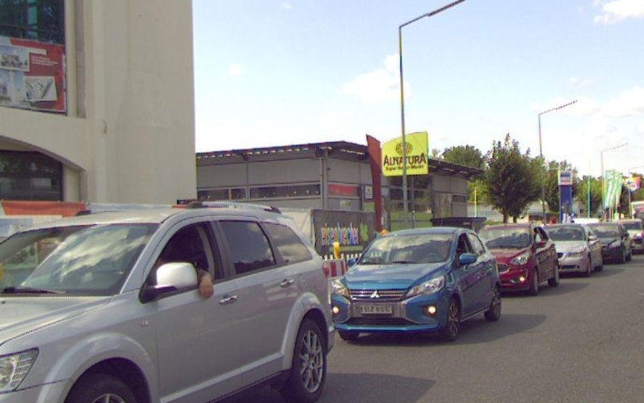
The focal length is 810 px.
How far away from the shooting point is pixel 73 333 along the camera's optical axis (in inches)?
168

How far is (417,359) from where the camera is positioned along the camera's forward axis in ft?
28.4

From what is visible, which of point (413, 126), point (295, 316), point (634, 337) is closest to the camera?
point (295, 316)

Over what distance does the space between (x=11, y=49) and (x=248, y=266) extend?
55.2 feet

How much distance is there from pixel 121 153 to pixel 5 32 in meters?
4.61

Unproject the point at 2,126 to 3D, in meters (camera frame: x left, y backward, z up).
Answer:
(7.67, -19.08, 1.72)

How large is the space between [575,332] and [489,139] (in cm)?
4198

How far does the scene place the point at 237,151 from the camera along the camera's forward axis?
3657 cm

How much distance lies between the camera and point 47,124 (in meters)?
20.5

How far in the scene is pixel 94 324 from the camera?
175 inches

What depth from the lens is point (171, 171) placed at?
2597 centimetres

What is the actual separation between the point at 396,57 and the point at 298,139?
7.03 meters

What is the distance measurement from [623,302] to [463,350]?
18.9 ft

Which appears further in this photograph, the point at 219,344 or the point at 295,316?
the point at 295,316

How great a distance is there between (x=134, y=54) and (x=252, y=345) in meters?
19.4

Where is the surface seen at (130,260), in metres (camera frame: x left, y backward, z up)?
(1.20, -4.98, -0.35)

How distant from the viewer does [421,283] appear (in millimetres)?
10669

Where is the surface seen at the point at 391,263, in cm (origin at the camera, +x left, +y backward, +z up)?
(-90, -1066, -79)

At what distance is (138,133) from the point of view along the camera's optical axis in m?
23.6

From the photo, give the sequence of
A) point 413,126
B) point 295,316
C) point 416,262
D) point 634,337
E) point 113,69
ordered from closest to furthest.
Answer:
1. point 295,316
2. point 634,337
3. point 416,262
4. point 113,69
5. point 413,126

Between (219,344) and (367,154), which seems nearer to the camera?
(219,344)

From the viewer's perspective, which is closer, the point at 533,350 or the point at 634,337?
the point at 533,350

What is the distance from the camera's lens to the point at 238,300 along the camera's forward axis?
6085mm
